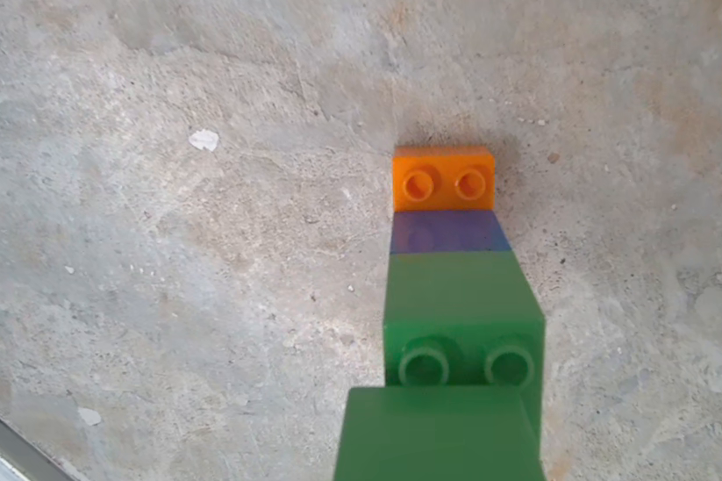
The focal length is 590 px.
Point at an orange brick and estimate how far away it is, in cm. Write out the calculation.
Position in the image: (442, 178)
Opposite edges: (393, 179), (494, 177)
Span in the image = √((494 − 393)² + (179 − 177)²) = 101 px
Real span ≈ 3.2 cm
Depth = focal length × real span / span in the image = 590 × 3.2 / 101 = 18.7 cm
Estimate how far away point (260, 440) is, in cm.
22.8
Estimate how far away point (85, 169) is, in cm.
20.0
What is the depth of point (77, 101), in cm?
19.4
